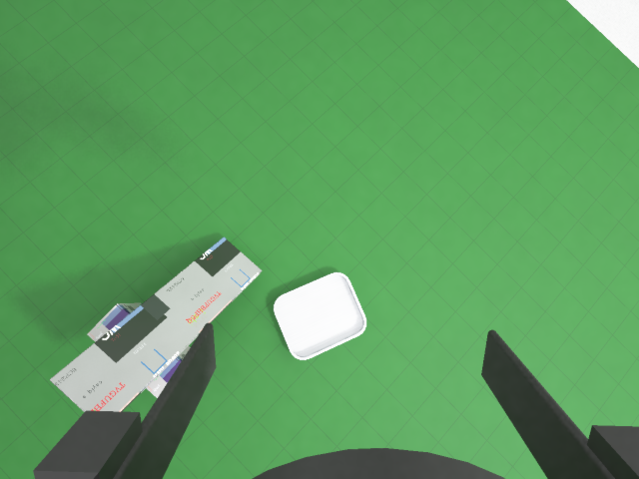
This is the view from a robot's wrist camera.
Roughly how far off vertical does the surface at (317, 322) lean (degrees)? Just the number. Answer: 90
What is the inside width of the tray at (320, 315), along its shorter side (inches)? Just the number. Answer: 2.3
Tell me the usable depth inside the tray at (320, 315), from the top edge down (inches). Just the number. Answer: 0.3
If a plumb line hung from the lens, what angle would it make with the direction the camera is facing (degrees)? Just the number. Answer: 11
